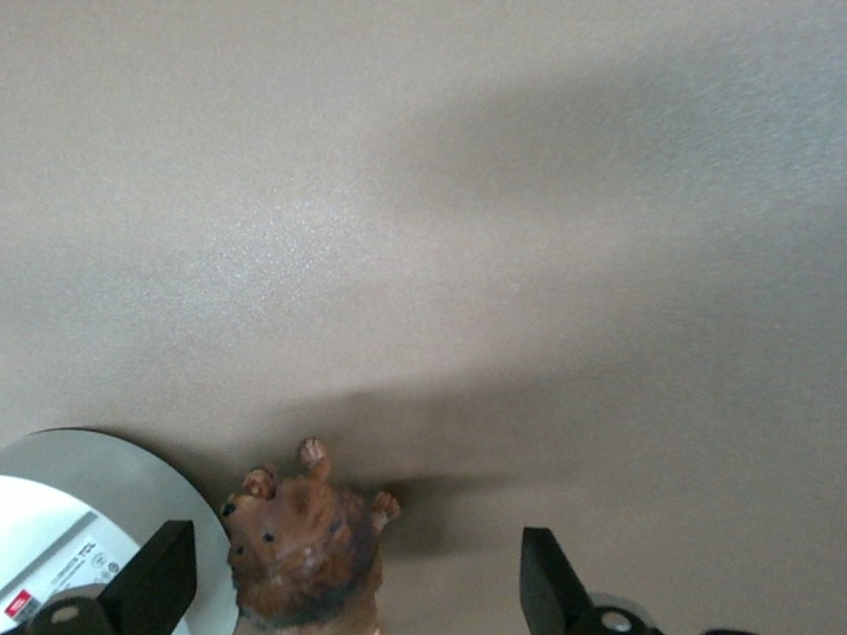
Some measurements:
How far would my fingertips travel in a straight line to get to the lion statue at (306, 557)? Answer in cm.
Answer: 4.2 cm.
